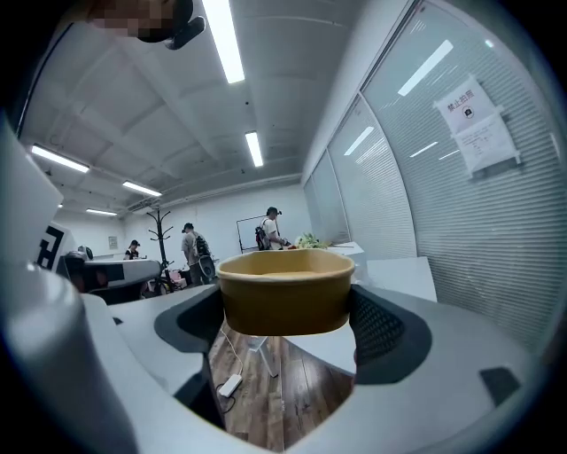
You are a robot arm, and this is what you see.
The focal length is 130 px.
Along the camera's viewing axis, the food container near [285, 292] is 8 centimetres out.
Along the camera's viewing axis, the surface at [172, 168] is 369 centimetres out.
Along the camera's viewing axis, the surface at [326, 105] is 165 centimetres out.
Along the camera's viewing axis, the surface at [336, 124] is 161 centimetres out.
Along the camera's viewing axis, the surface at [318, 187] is 312 centimetres out.
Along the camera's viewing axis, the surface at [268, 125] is 295 centimetres out.
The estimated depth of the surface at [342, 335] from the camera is 37 centimetres.
